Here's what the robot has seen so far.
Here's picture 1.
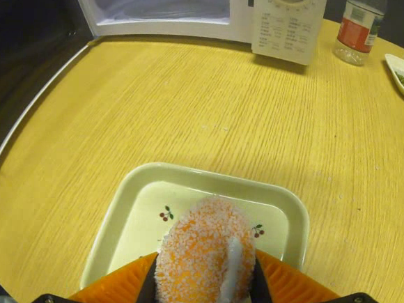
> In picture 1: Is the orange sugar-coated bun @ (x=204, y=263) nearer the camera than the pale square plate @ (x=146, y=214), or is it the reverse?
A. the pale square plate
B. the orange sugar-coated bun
B
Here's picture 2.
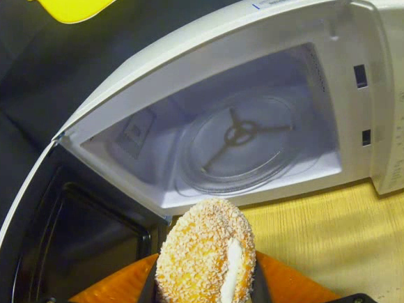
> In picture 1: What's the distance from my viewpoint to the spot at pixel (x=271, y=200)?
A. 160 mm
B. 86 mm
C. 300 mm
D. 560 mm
A
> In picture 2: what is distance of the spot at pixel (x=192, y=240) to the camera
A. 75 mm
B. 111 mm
B
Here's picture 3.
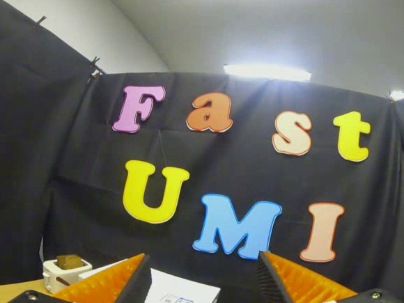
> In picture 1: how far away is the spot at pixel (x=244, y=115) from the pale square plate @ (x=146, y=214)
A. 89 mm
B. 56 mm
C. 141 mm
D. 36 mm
C
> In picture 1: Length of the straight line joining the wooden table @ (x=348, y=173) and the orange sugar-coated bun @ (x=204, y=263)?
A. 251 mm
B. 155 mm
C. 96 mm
B
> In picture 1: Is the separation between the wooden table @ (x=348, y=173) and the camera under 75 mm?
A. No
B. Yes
A
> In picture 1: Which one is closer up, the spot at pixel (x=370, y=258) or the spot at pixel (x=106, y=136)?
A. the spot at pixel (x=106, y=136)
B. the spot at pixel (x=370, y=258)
B
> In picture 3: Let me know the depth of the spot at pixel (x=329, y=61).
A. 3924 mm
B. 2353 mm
B
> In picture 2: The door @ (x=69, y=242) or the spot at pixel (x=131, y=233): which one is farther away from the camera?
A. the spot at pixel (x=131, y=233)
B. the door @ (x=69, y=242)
A
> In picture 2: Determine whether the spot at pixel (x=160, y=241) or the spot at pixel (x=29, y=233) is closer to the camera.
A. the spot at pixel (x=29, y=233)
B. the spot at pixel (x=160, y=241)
A
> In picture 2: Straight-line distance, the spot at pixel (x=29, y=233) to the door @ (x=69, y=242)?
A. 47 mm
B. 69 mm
A
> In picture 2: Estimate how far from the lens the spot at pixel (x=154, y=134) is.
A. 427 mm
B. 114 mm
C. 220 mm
A
